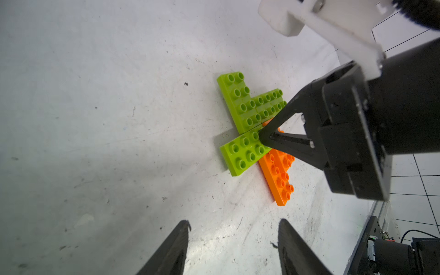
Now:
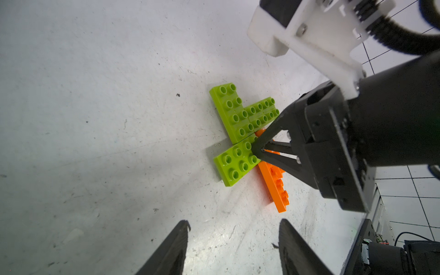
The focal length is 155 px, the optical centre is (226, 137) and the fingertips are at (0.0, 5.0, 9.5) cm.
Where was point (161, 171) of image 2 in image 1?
[170, 160]
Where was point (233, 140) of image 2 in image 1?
[240, 130]
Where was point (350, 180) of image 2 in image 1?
[369, 165]
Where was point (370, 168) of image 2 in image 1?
[388, 156]
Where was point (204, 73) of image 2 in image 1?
[212, 62]
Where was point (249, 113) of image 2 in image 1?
[257, 103]
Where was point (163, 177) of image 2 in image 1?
[171, 166]
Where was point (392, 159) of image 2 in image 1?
[413, 148]
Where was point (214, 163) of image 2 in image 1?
[222, 153]
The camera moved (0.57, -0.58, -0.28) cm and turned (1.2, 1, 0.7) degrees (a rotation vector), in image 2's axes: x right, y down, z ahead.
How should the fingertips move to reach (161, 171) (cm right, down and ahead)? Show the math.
Match in image 1: (170, 160)
Lens distortion: small
Without the rotation = (170, 160) rotated by (-1.2, -1, -0.7) degrees = (167, 164)
Shift in y = 164 − 171 = -7 px, too small to triangulate
Depth ≈ 13.3 cm
Right of the camera ≈ -5.6 cm
Down from the camera ≈ 2.7 cm
Offset = (right, down, depth) − fingertips = (-5.6, 2.7, 13.3) − (0.0, 5.0, 9.5) = (-5.6, -2.3, 3.8) cm
Between the fingers? no
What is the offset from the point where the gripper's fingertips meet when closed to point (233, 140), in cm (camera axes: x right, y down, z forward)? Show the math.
Match in image 1: (240, 130)
Lens distortion: small
Without the rotation = (240, 130) rotated by (-1.2, -1, -0.7) degrees = (237, 133)
Shift in y = 133 − 140 = -7 px, too small to triangulate
Depth ≈ 17.4 cm
Right of the camera = (x − centre x) × depth ÷ focal length = (233 − 226) × 17.4 ÷ 155 = 0.8 cm
Down from the camera = (y − centre y) × depth ÷ focal length = (140 − 137) × 17.4 ÷ 155 = 0.3 cm
Offset = (right, down, depth) − fingertips = (0.8, 0.3, 17.4) − (0.0, 5.0, 9.5) = (0.8, -4.7, 7.9) cm
Between the fingers? no
